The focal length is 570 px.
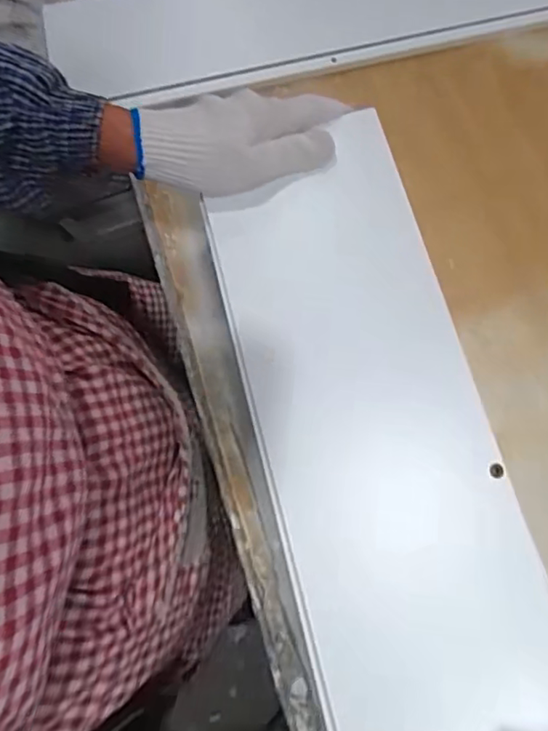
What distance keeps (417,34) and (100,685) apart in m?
0.593

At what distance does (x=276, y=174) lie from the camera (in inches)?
15.76

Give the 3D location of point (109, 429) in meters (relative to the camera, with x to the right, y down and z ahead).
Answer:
(-0.096, 0.030, 0.387)

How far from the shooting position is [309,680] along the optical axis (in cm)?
48.6

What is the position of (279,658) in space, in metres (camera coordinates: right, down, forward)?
(0.013, 0.212, 0.497)

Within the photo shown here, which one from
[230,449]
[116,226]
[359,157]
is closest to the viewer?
[359,157]

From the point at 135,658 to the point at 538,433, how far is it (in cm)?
33.9

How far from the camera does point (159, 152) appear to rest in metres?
0.375

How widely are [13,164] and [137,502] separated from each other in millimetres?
229

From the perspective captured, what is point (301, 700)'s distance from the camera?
0.489 meters

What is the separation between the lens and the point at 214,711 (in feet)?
4.225

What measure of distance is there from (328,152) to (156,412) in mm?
224

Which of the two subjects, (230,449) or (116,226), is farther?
(116,226)

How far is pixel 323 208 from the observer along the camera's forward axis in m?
0.409

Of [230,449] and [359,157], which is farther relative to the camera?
[230,449]

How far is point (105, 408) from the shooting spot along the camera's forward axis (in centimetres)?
39.2

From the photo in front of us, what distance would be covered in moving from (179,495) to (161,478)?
1.7 centimetres

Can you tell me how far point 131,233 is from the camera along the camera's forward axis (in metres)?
1.343

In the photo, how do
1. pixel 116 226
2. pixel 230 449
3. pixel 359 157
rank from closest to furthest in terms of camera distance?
pixel 359 157 < pixel 230 449 < pixel 116 226

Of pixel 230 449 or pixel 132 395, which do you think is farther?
pixel 230 449

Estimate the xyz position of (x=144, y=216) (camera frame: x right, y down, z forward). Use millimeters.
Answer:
(-122, -157, 572)

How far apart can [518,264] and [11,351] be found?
414 millimetres

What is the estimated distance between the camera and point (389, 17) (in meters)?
0.522
